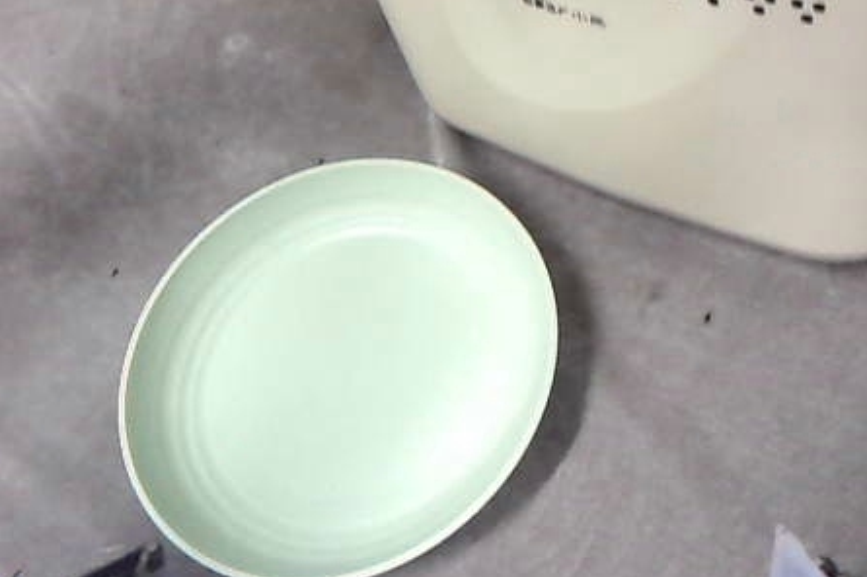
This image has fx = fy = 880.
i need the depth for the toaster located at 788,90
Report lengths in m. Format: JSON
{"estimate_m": 0.269}
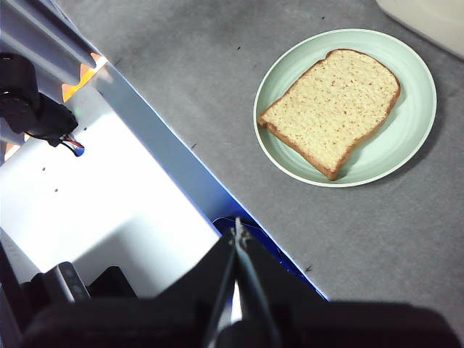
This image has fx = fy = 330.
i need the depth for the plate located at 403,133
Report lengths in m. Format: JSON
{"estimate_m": 0.360}
